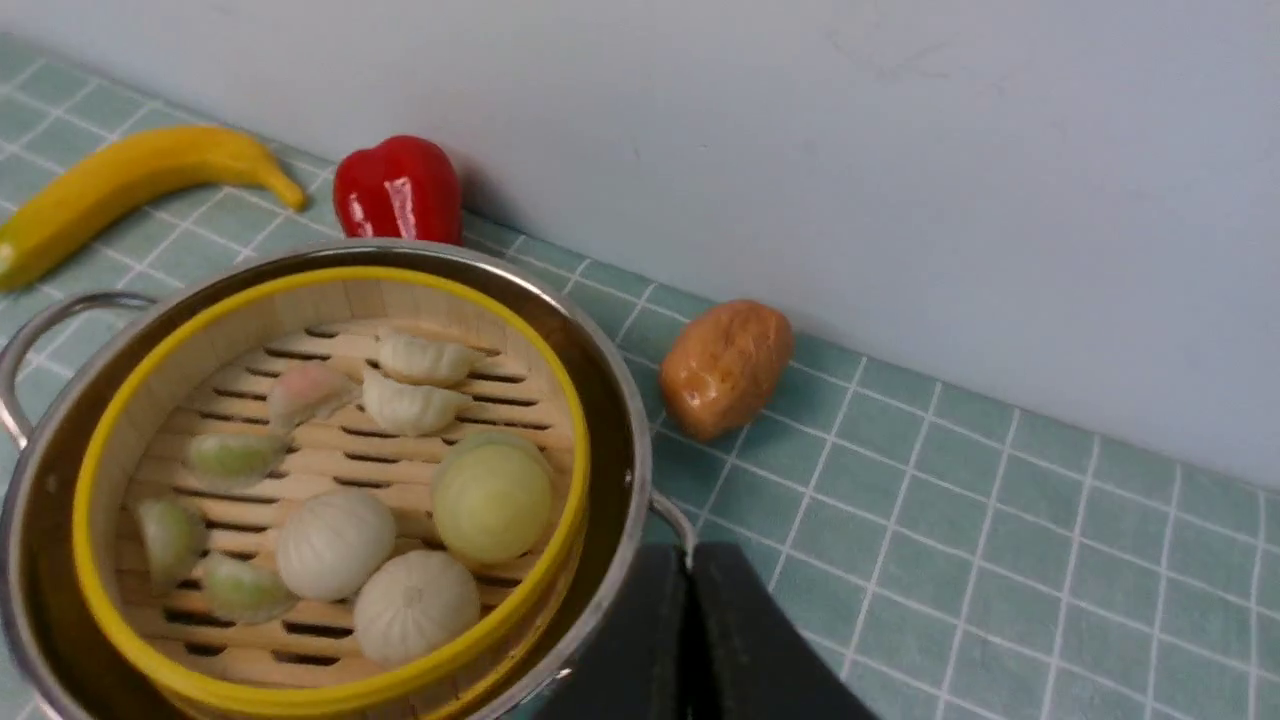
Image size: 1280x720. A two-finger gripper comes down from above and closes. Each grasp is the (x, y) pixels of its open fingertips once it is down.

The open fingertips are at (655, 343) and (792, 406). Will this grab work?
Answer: Yes

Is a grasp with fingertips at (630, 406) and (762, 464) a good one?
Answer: No

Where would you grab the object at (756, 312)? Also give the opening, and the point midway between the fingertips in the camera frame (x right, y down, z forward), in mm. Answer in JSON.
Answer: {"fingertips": [[661, 345], [787, 402]], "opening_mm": 80, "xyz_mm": [37, -2, 520]}

